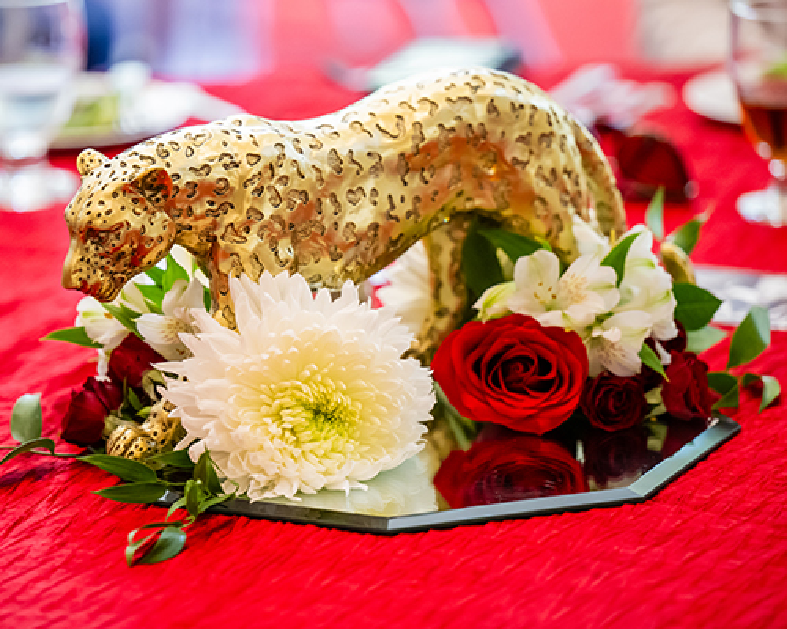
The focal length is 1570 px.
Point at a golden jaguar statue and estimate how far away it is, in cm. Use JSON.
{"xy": [347, 191], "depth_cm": 79.0}
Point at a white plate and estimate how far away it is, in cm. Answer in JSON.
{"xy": [142, 112], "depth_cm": 129.8}
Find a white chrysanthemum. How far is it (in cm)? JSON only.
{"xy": [299, 390], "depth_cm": 73.2}
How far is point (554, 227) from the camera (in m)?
0.845
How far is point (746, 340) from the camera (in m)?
0.867
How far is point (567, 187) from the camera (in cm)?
84.5
